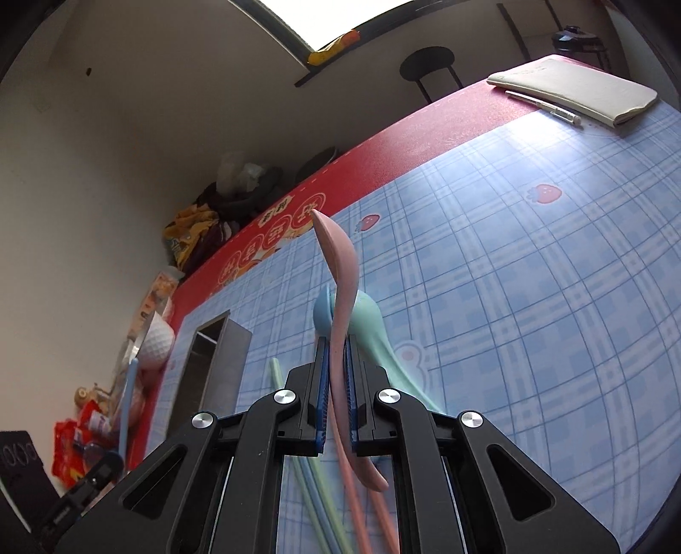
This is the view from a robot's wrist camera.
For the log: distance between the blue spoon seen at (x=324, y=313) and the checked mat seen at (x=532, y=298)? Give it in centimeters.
It comes to 13.6 cm.
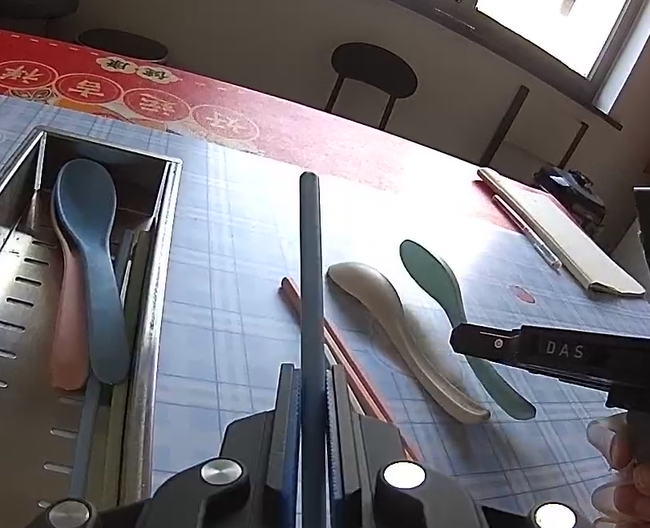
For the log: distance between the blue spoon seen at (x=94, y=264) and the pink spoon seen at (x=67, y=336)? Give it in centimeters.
It comes to 4.1 cm.
